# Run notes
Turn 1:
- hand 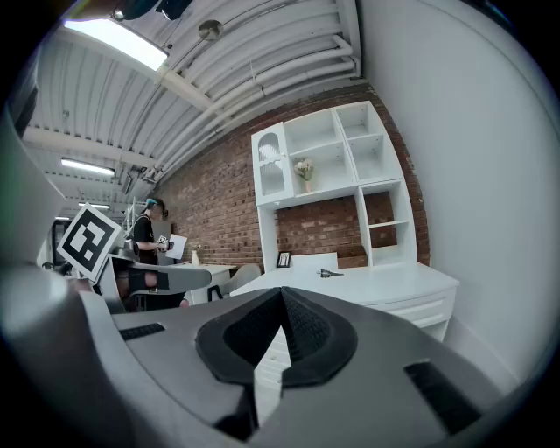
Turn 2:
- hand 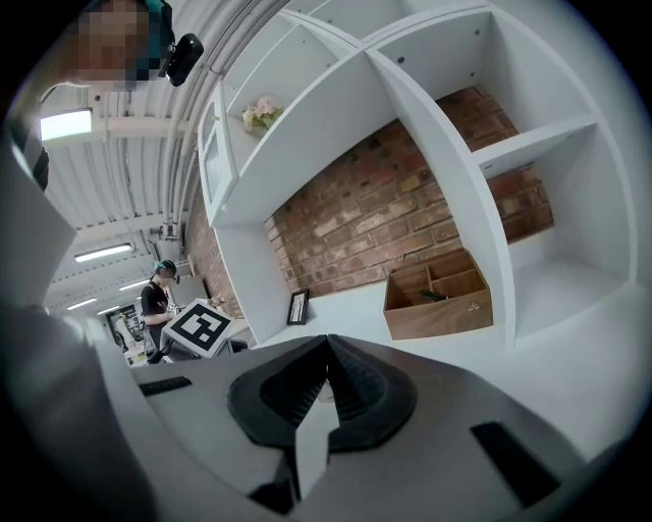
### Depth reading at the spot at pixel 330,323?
517 mm

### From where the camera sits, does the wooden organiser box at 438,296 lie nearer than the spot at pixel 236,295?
yep

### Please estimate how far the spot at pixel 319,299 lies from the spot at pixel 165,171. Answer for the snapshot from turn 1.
3604 mm

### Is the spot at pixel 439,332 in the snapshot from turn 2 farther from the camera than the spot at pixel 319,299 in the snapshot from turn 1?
yep

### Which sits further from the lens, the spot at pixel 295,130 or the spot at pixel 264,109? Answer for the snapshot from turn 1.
the spot at pixel 264,109

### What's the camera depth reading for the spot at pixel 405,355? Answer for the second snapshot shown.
70 mm

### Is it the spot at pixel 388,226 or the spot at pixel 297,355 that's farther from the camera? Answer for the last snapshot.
the spot at pixel 388,226

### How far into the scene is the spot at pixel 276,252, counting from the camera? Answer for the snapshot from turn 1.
1130 mm

